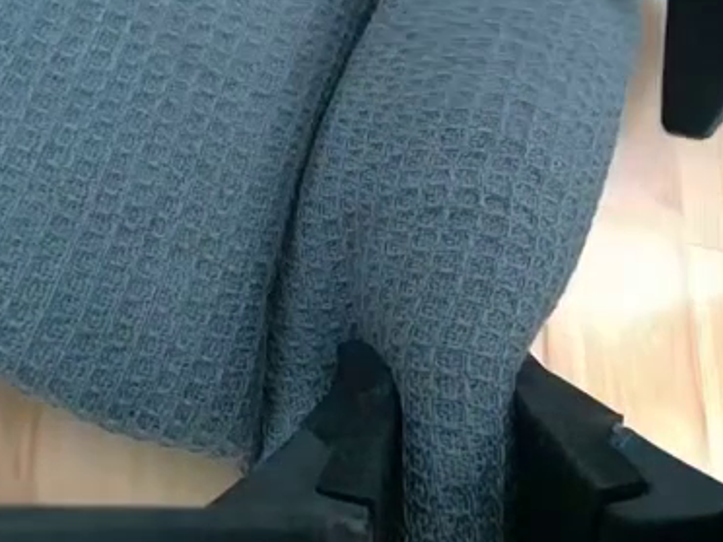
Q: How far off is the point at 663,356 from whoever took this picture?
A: 19cm.
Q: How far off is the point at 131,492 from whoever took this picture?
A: 10cm.
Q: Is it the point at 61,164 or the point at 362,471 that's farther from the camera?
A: The point at 61,164.
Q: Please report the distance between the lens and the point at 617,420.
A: 8cm.
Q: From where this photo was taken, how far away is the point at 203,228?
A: 11cm.
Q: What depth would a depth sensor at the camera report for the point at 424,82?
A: 10cm.
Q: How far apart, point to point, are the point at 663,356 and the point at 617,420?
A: 13cm.
